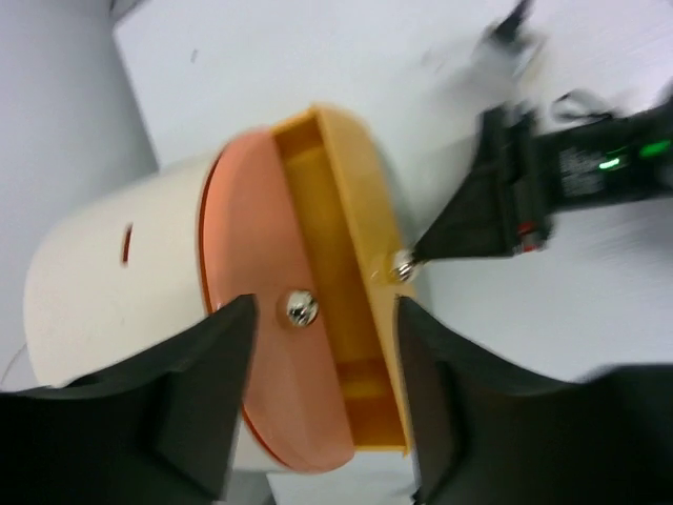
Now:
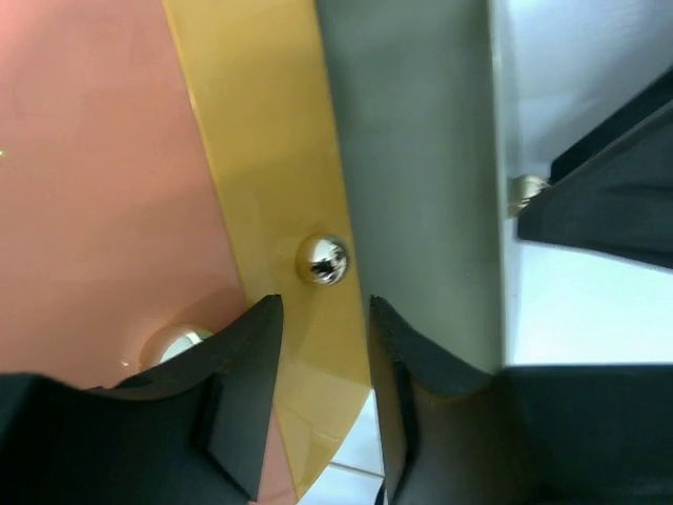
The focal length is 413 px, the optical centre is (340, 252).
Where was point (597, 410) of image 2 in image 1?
on the gripper
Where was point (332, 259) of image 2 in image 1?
moved
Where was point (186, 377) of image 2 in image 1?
on the gripper
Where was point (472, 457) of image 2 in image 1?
on the gripper
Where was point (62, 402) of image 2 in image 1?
on the gripper
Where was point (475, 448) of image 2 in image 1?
on the gripper
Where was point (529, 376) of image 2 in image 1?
on the gripper
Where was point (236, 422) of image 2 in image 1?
on the gripper
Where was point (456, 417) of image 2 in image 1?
on the gripper
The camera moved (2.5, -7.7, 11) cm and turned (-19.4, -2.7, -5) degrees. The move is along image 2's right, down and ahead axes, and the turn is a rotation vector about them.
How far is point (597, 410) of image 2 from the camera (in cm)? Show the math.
In image 1: it moves with the camera, so can't triangulate
Depth ≈ 3.1 cm
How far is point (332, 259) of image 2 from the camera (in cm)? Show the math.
In image 1: it moved, so can't triangulate
Depth ≈ 17.0 cm
